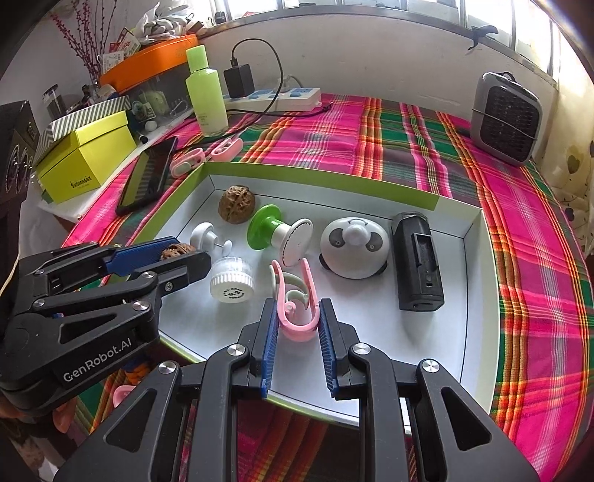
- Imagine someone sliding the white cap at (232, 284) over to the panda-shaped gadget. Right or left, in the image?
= right
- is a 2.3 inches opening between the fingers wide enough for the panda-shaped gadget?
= yes
